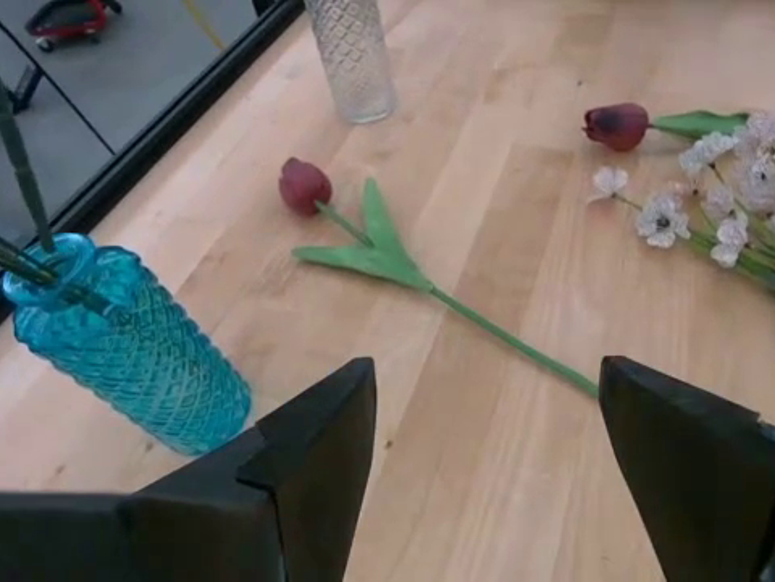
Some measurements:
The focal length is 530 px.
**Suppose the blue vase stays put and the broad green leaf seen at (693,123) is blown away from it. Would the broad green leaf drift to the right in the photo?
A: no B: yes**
B

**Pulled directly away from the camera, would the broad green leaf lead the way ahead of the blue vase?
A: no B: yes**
B

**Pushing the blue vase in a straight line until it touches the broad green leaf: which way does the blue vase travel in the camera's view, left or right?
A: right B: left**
A

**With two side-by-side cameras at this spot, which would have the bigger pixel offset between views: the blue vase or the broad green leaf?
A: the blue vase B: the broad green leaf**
A

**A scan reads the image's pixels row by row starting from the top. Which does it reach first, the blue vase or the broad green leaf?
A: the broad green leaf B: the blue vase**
A

